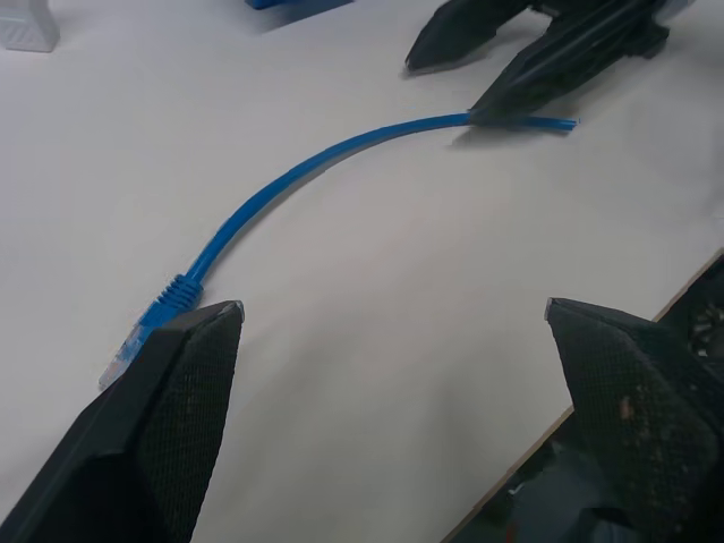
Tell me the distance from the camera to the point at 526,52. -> 7.3 in.
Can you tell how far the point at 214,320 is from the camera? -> 3.4 in.
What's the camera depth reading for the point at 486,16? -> 8.8 in.
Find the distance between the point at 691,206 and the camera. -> 8.1 in.
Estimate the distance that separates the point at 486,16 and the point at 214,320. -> 8.5 in.
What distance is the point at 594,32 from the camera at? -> 7.1 in.
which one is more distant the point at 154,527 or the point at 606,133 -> The point at 606,133.
